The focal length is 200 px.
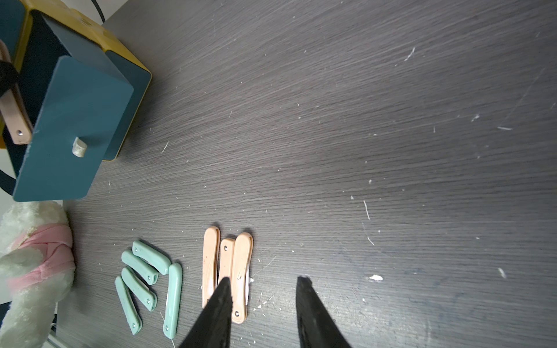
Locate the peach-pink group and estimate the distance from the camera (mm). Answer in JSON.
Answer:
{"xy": [210, 259], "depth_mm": 257}

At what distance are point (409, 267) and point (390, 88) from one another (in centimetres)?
14.9

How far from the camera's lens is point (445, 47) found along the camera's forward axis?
163mm

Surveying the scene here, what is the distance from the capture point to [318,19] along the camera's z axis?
219 mm

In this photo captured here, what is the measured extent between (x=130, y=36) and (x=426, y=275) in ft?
2.020

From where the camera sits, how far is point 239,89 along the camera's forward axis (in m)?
0.267

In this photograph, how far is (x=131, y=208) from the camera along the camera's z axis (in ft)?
1.242

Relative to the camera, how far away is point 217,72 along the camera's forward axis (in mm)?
290

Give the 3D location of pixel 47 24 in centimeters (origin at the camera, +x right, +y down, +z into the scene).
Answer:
(-26.5, -16.8, 23.1)

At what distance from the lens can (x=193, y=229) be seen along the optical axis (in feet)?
0.959

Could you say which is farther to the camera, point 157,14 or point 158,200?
point 157,14

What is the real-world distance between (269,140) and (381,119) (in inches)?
4.72

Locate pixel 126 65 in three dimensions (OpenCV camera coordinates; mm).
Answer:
(-232, -166, 317)

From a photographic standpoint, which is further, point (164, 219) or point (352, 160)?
point (164, 219)

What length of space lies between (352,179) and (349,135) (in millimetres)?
42

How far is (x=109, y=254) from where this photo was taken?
1.332 ft

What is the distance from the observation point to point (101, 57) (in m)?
0.258
